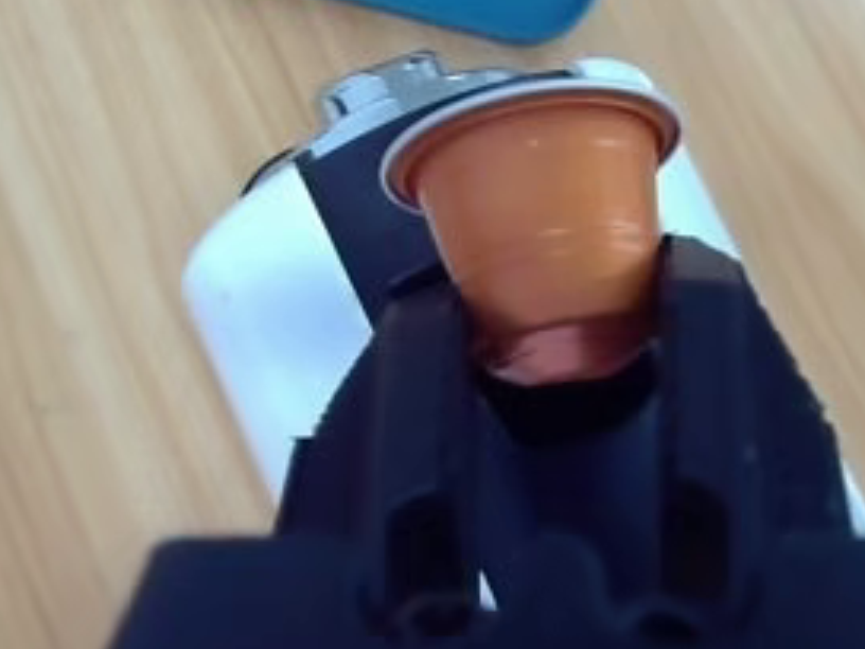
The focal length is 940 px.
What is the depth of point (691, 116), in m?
0.402
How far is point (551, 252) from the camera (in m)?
0.101
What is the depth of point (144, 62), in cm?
36.3
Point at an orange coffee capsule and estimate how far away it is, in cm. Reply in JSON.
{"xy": [532, 176], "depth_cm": 10.2}
